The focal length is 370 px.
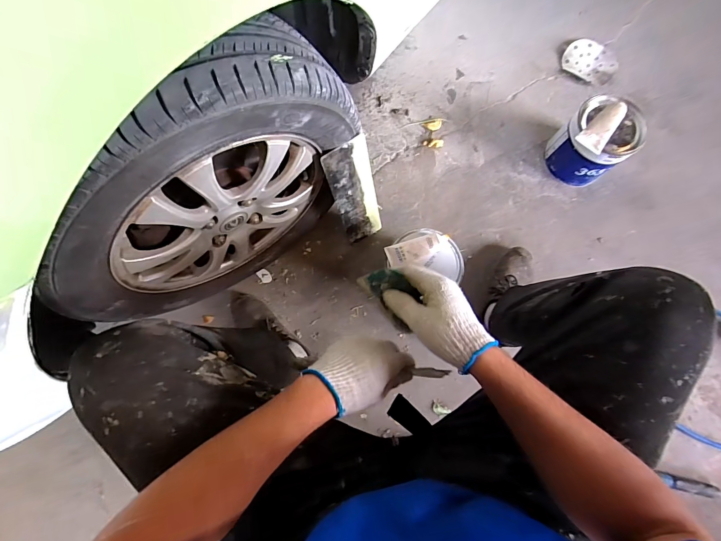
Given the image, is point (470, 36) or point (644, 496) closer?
point (644, 496)

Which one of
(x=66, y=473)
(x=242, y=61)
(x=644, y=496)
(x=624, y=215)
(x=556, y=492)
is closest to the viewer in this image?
(x=644, y=496)

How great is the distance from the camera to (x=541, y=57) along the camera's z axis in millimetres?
1041

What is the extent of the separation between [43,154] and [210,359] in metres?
0.25

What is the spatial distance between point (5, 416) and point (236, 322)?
37.7 centimetres

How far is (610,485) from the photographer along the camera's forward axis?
1.093 ft

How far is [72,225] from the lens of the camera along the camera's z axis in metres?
0.39

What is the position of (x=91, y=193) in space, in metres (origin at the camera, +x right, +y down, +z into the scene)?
(-0.272, -0.078, 0.372)

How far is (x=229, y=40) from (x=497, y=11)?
971 mm

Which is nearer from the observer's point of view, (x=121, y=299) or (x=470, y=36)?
(x=121, y=299)

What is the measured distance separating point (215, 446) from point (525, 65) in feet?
3.85

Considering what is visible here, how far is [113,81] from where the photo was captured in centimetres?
28.7

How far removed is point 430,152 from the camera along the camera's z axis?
37.01 inches

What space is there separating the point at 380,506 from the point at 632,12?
1.52 m

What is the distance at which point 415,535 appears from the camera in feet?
0.97

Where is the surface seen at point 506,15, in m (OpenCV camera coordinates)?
(0.417, -0.729, 1.053)

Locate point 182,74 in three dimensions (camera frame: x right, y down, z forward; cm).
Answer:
(-17.9, -19.7, 37.1)

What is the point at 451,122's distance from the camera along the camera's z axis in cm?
97.2

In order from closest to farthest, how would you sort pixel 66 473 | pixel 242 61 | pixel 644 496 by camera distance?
pixel 644 496
pixel 242 61
pixel 66 473

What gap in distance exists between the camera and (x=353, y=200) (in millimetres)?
748

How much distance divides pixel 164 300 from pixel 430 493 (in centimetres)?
55.7

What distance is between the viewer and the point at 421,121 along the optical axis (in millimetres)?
955

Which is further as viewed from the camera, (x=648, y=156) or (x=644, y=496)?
(x=648, y=156)
